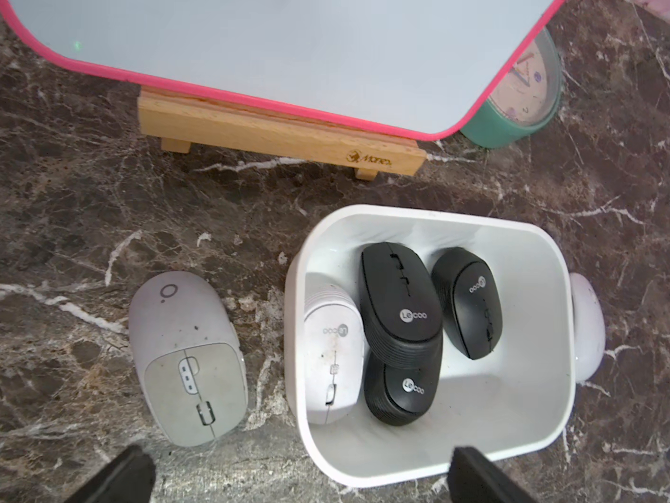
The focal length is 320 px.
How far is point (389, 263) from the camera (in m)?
0.25
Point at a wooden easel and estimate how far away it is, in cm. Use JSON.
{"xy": [180, 118], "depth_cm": 17.6}
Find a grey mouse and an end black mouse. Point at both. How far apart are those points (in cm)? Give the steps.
Grey mouse: at (186, 349), depth ≈ 18.8 cm
End black mouse: at (401, 390), depth ≈ 24.3 cm
Gap in the image plane ≈ 15.0 cm
Depth gap = 24.3 - 18.8 = 5.5 cm
Straight-line distance = √(gap in the image plane² + depth gap²) = √(15.0² + 5.5²) = 16.0 cm
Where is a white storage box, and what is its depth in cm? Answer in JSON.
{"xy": [501, 406], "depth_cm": 29.3}
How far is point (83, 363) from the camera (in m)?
0.20
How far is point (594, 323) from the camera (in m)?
0.33
